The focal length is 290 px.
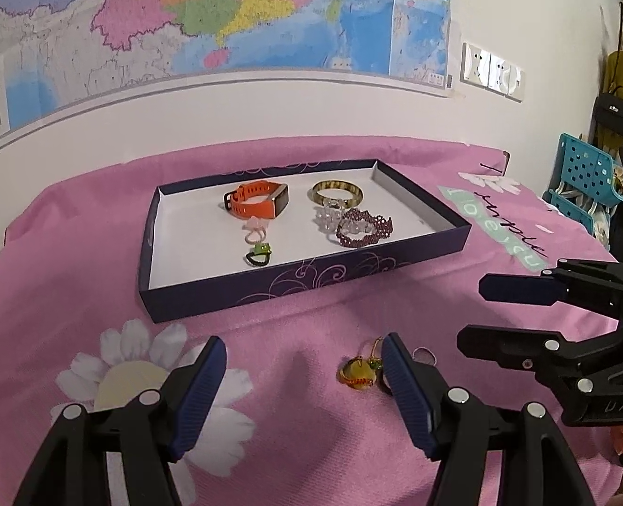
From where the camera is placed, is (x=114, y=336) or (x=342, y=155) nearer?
(x=114, y=336)

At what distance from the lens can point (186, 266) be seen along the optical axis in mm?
232

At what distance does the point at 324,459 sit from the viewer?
0.119 m

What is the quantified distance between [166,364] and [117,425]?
106mm

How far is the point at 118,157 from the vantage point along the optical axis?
0.345 metres

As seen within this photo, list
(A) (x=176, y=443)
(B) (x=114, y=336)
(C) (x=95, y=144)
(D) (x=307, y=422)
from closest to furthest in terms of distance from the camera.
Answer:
(A) (x=176, y=443) < (D) (x=307, y=422) < (B) (x=114, y=336) < (C) (x=95, y=144)

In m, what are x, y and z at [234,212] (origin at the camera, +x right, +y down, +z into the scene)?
(-0.082, -0.044, 0.297)

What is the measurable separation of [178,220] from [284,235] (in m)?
0.124

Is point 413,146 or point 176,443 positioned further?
point 413,146

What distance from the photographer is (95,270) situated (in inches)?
8.72

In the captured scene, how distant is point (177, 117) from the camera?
13.83 inches

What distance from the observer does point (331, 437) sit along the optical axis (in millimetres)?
130

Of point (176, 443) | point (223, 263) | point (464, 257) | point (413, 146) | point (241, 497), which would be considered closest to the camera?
point (176, 443)

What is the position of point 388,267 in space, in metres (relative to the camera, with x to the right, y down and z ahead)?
(0.066, 0.012, 0.241)

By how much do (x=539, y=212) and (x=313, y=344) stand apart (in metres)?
0.457

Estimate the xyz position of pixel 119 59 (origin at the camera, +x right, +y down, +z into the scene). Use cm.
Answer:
(-26.1, -27.3, 26.4)

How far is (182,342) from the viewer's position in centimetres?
17.2

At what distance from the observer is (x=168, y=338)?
17.4cm

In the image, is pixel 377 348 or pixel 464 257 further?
pixel 464 257

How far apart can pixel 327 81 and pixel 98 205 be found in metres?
0.394

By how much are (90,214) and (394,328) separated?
0.401 meters

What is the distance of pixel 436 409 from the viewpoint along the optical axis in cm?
6.9

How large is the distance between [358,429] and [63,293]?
0.271 m
